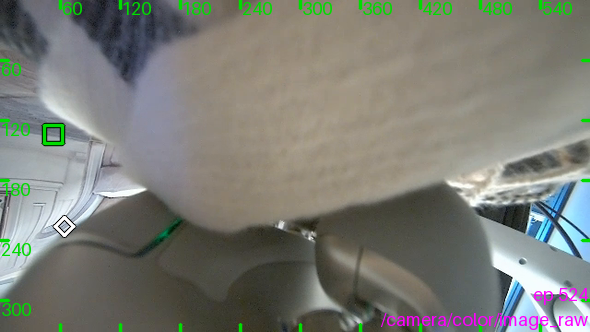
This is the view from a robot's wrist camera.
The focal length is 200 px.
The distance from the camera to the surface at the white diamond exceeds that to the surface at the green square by 0.084 meters.
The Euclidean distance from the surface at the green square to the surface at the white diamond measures 0.221 meters.
